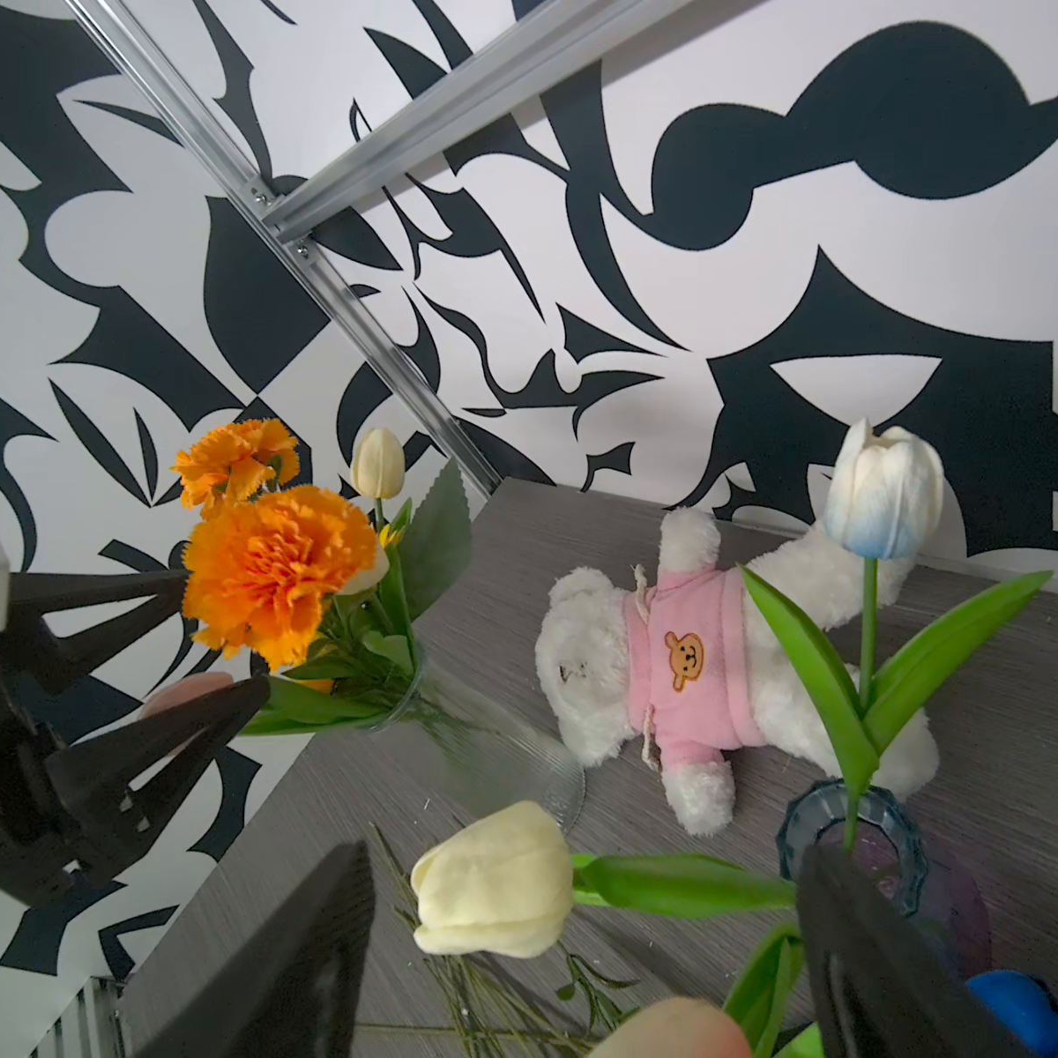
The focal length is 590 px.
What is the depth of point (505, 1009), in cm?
42.5
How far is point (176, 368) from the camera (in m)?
0.643
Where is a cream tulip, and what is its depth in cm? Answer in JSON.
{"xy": [494, 878], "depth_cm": 15.5}
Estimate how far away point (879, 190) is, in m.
0.315
